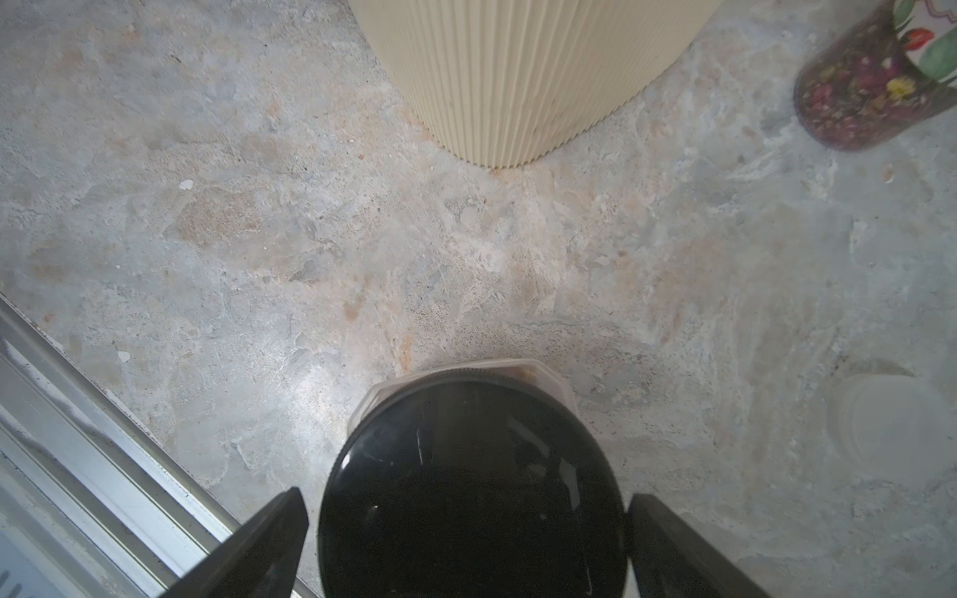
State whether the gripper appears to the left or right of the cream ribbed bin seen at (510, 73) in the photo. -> Left.
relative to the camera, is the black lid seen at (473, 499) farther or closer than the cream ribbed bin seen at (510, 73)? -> Closer.
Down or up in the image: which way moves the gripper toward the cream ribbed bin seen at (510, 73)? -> Up.
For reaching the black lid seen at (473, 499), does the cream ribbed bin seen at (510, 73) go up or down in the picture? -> Down.
